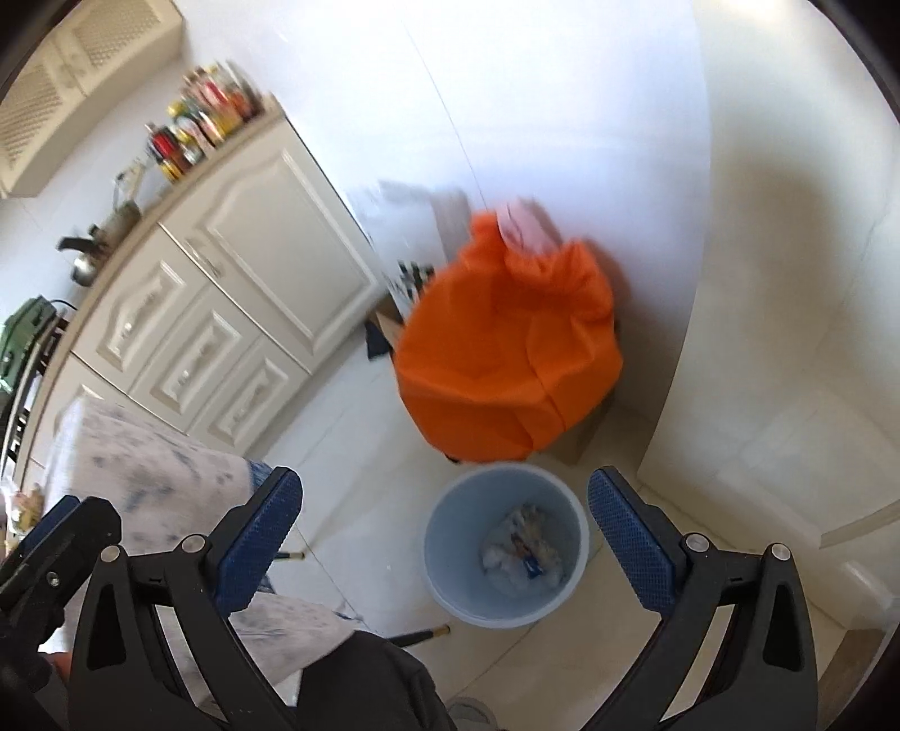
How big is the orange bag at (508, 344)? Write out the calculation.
Real span ≈ 29.0 cm
Endpoints: (425, 290), (597, 403)
Span in pixels = √((597 - 425)² + (403 - 290)²) = 206 px
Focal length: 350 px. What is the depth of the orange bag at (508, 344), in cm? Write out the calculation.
Depth = focal length × real span / span in pixels = 350 × 29.0 / 206 = 49.3 cm
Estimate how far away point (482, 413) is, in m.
0.483
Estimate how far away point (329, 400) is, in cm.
109.0
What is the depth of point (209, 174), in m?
0.594
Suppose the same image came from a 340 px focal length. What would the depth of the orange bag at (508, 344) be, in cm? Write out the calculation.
Depth = focal length × real span / span in pixels = 340 × 29.0 / 206 = 47.9 cm
